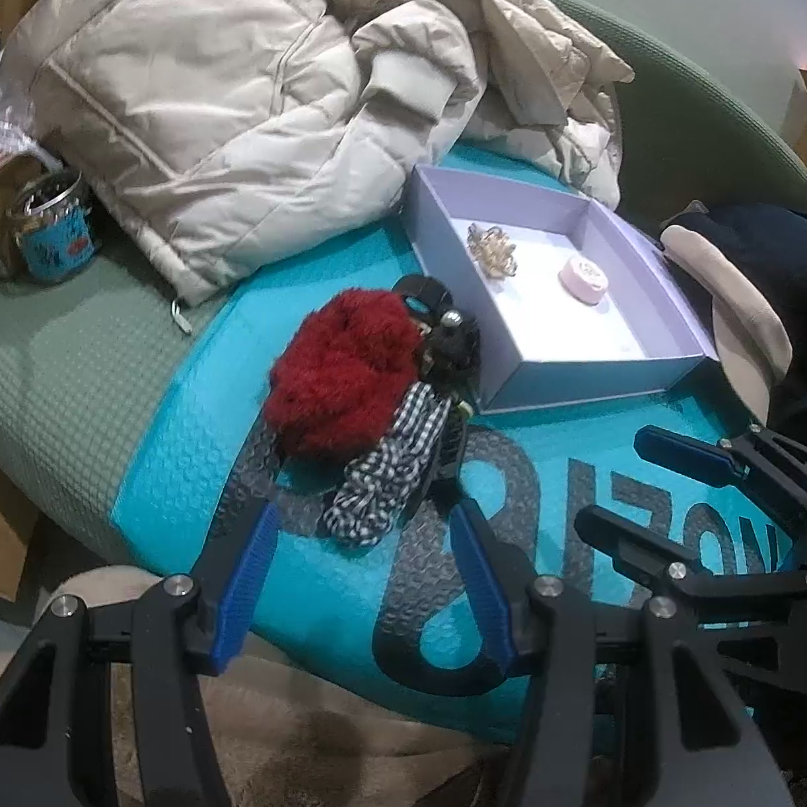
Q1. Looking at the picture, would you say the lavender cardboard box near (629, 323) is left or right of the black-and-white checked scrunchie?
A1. right

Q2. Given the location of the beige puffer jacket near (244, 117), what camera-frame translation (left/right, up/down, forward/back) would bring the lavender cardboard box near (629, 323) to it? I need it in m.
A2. left: 0.371 / up: 0.149 / back: 0.090

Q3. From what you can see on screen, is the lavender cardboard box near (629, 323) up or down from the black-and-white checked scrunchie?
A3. up

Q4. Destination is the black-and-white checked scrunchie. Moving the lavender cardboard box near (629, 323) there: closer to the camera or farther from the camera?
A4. closer

